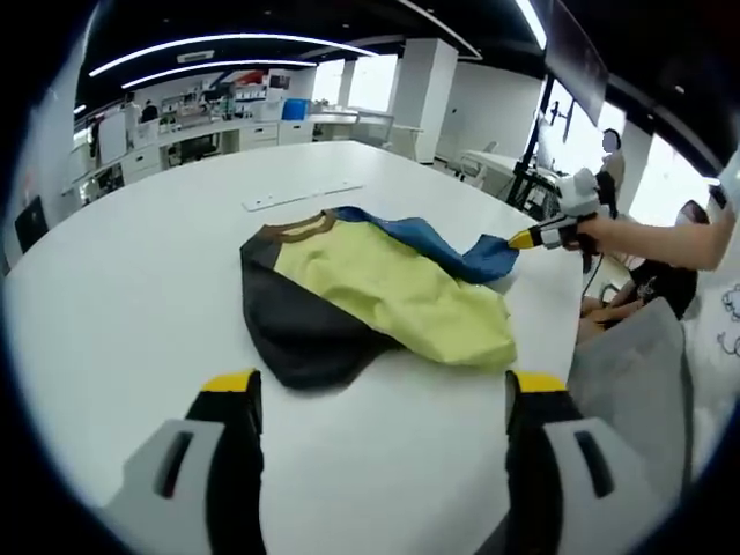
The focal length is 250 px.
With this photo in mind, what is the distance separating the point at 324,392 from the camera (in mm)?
194

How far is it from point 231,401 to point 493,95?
18.394ft

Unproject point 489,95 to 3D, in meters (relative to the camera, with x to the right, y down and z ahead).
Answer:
(2.235, -3.637, 3.656)

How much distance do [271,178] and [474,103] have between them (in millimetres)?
5237

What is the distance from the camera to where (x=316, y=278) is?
0.287 meters

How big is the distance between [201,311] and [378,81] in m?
6.474

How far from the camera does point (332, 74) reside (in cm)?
507.2

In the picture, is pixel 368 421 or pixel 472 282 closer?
pixel 368 421

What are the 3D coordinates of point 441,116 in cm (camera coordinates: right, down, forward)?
(117.6, -304.8, 395.1)

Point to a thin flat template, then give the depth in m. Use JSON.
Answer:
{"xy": [303, 194], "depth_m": 0.506}

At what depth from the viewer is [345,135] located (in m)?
2.768

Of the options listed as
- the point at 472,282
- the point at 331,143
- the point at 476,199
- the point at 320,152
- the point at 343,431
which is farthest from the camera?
the point at 331,143

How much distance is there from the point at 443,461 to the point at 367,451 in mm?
66

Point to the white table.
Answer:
(139, 266)

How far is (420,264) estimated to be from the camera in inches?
12.70

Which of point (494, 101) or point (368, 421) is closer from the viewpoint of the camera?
point (368, 421)

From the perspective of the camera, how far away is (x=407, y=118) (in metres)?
3.891

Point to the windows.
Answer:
[581, 137]

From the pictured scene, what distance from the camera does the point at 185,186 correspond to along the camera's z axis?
0.488m

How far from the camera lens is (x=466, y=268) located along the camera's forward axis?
1.087 ft
